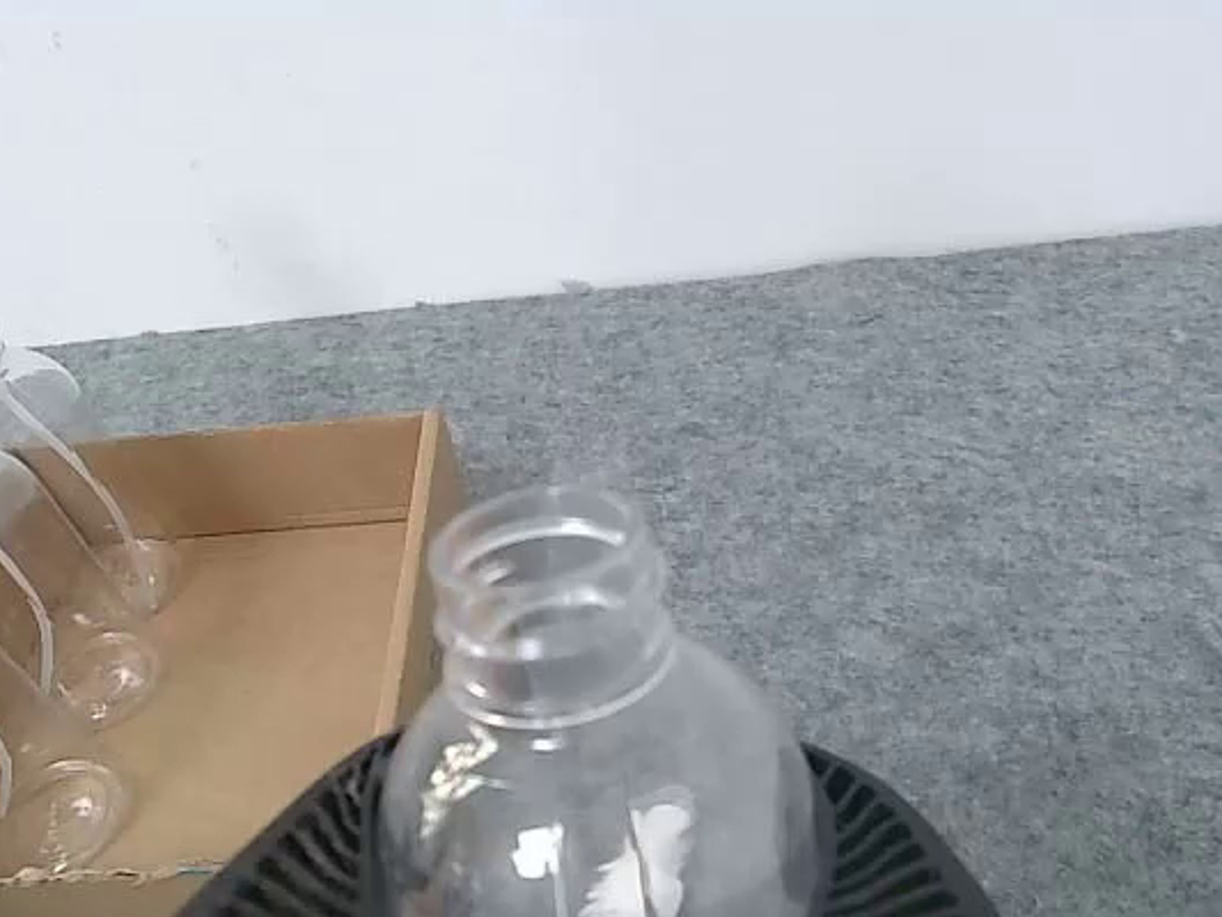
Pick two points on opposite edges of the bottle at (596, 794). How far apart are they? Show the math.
Actual size ≈ 4.5 cm
Edges: (384, 794), (810, 794)
Size in pixels = 810 - 384 = 426 px
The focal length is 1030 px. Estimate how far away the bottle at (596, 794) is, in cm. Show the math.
Depth = focal length * actual size / size in pixels = 1030 * 4.5 / 426 = 10.9 cm
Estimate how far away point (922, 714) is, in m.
0.31
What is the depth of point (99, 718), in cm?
33.8
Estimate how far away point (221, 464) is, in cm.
35.3
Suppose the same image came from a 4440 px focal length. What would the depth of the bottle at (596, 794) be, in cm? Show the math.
Depth = focal length * actual size / size in pixels = 4440 * 4.5 / 426 = 46.9 cm
